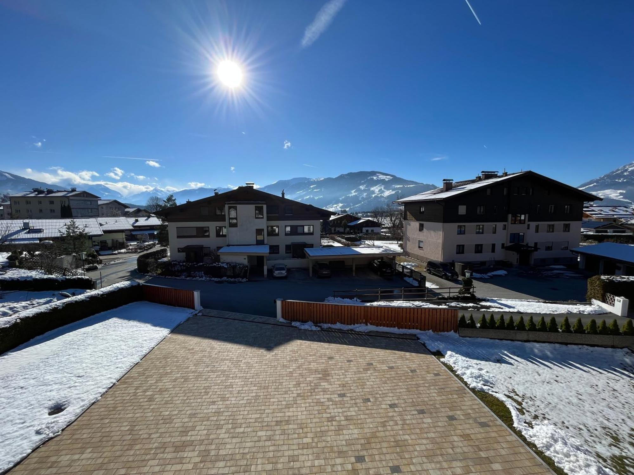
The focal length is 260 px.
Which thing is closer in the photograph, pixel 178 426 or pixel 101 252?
pixel 178 426

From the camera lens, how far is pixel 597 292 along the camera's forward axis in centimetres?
1692

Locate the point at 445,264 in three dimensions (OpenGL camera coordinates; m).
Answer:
(14.15, -3.02, -28.70)

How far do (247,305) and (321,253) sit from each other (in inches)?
422

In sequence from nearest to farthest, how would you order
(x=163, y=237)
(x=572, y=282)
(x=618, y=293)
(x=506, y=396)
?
(x=506, y=396), (x=618, y=293), (x=572, y=282), (x=163, y=237)

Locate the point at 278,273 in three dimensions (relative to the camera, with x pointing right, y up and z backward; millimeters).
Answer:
(-3901, -3583, -26141)

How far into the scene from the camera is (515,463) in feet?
20.5

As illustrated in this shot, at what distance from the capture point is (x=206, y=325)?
14.1 m

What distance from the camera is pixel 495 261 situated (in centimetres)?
3212

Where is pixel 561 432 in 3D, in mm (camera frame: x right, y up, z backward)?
(6857, -5487, -7305)

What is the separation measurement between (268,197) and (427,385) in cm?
2627

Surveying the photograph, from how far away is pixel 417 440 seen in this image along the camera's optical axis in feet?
22.2

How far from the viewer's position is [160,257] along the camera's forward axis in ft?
105

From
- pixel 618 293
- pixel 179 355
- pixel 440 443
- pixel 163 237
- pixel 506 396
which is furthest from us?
pixel 163 237

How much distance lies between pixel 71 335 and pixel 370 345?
1399 cm

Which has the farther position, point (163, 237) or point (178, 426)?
point (163, 237)

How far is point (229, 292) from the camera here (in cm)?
2122

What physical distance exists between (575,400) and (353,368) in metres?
7.72

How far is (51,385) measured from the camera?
28.3 ft

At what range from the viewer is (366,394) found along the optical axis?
28.1ft

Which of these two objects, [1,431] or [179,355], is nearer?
[1,431]

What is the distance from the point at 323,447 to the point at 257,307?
11.8m

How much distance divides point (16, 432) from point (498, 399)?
550 inches
